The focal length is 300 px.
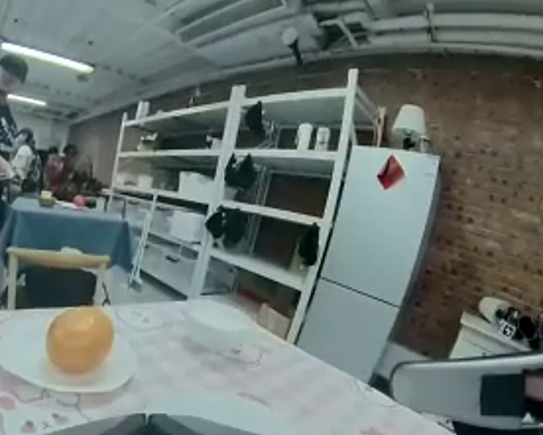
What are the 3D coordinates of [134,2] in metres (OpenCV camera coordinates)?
(-1.133, -2.225, 2.550)

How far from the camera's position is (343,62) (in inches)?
112.04

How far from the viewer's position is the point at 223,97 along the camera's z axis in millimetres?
3533

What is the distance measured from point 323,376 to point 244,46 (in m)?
3.23

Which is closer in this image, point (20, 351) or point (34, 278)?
point (20, 351)

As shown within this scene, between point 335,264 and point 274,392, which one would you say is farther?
point 335,264

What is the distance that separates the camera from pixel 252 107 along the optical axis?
2.39 m

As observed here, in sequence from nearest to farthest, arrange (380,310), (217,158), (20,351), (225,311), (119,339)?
(20,351), (119,339), (225,311), (380,310), (217,158)

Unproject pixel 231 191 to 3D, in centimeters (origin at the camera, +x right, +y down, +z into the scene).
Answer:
(-34.5, -23.0, 270.0)

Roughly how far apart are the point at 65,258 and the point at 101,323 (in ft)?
2.62

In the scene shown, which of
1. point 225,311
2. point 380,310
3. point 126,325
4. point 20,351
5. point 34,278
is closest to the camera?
point 20,351

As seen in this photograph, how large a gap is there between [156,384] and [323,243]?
1783 mm

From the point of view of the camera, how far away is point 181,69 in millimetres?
3984

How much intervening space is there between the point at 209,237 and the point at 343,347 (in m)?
1.35

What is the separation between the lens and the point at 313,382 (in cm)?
39.3

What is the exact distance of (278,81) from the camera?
10.400ft

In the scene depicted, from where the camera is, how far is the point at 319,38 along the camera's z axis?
104.98 inches

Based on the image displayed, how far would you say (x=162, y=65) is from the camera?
4.08 metres

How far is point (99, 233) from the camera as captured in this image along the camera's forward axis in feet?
4.26

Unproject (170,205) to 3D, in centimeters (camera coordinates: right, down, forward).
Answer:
(-97.0, -13.6, 285.3)

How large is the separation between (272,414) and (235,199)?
2.71 metres

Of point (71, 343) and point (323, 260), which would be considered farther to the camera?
point (323, 260)

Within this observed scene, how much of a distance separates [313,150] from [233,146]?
67.9 cm
